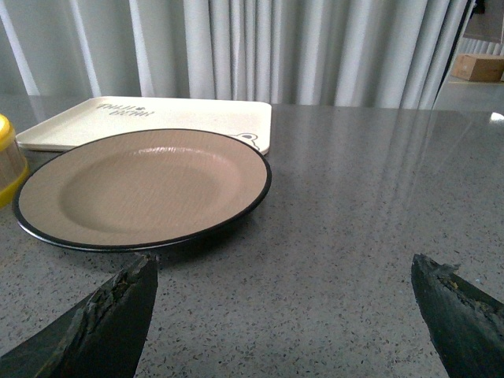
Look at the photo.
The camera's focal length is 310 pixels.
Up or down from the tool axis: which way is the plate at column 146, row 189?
down

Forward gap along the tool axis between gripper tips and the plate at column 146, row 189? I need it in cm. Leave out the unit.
20.8

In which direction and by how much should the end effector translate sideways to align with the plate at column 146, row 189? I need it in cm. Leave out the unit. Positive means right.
-11.9

